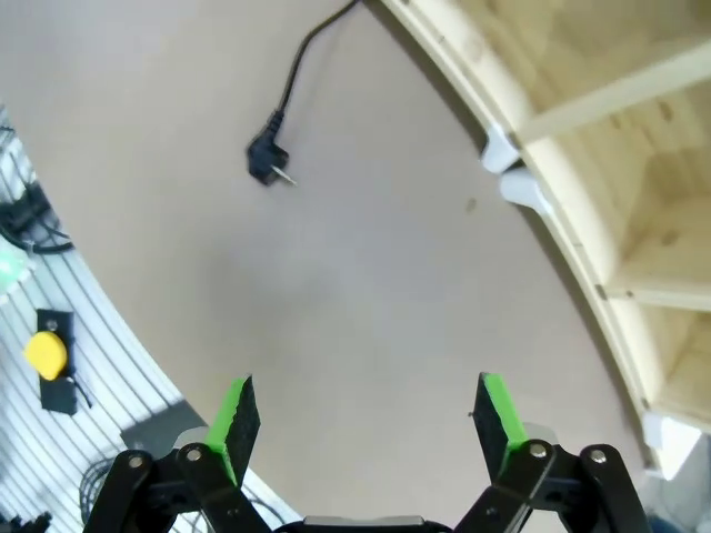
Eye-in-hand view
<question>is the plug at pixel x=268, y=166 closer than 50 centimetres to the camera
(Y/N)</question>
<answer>Y</answer>
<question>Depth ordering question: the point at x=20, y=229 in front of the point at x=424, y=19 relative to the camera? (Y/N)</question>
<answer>N</answer>
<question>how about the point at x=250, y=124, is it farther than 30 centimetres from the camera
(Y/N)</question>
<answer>Y</answer>
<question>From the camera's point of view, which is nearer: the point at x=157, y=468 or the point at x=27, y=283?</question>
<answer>the point at x=157, y=468</answer>
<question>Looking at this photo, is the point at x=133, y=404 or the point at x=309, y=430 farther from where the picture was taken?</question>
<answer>the point at x=133, y=404</answer>
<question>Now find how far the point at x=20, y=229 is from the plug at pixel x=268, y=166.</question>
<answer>39.6 centimetres</answer>
